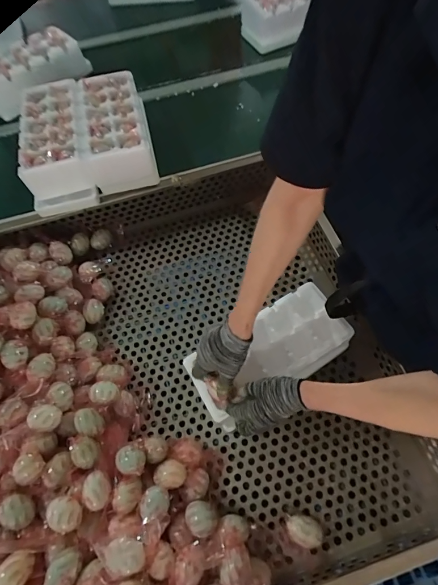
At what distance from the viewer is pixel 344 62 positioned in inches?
8.99

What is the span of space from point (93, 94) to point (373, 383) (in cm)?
84.3

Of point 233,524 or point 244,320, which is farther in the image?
point 233,524

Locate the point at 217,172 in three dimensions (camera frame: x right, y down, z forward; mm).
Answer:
(-3, -293, 798)

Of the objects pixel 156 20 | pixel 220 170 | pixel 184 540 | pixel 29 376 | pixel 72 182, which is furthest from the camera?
pixel 156 20

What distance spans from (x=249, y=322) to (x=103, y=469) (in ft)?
1.21

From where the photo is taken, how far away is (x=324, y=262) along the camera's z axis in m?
0.79

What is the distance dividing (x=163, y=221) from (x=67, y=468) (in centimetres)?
61.3

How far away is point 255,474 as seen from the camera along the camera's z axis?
0.61 metres

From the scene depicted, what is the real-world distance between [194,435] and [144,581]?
0.759 ft

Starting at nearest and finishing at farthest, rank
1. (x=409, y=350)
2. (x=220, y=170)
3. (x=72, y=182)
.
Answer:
(x=409, y=350)
(x=72, y=182)
(x=220, y=170)

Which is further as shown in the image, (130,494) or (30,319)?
(30,319)

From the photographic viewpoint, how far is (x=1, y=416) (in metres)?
0.56

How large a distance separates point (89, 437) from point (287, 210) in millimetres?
498

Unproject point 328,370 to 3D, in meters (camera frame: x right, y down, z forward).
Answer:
(0.225, 0.160, 0.671)

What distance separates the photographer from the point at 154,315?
774 millimetres

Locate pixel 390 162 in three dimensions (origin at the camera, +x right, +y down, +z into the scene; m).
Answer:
(0.133, -0.101, 0.254)

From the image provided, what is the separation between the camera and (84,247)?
80.5 centimetres

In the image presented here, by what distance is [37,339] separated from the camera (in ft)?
2.09

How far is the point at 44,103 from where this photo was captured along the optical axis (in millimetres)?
748

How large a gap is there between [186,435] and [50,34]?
3.278ft

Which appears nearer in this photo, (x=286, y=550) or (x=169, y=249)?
(x=286, y=550)

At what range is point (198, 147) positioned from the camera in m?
1.11
